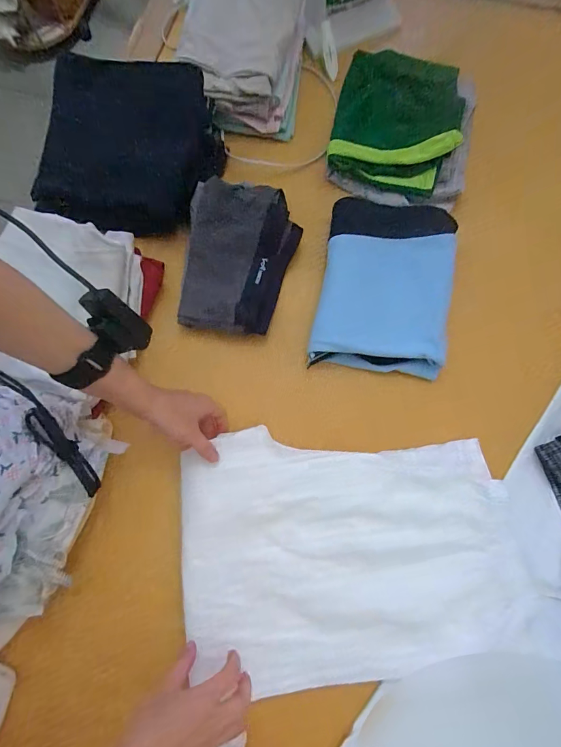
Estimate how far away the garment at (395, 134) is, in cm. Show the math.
Opposite edges: (416, 58), (381, 191)
Actual size ≈ 22.5 cm
Apparent size = √((416 − 381)² + (191 − 58)²) = 138 px
Focal length ≈ 380 px
Depth = focal length × actual size ÷ apparent size = 380 × 22.5 ÷ 138 = 62.0 cm
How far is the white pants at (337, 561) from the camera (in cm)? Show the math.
Opposite edges: (183, 589), (537, 591)
Actual size ≈ 42.6 cm
Apparent size = √((537 − 183)² + (591 − 589)²) = 354 px
Depth = focal length × actual size ÷ apparent size = 380 × 42.6 ÷ 354 = 45.7 cm
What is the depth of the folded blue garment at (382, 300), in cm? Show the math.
Opposite edges: (392, 206), (373, 371)
Actual size ≈ 24.2 cm
Apparent size = √((392 − 373)² + (371 − 206)²) = 166 px
Depth = focal length × actual size ÷ apparent size = 380 × 24.2 ÷ 166 = 55.4 cm
